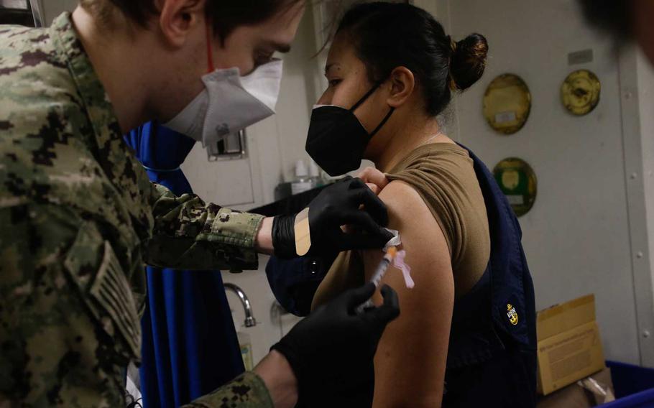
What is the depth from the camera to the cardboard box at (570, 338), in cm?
198.3
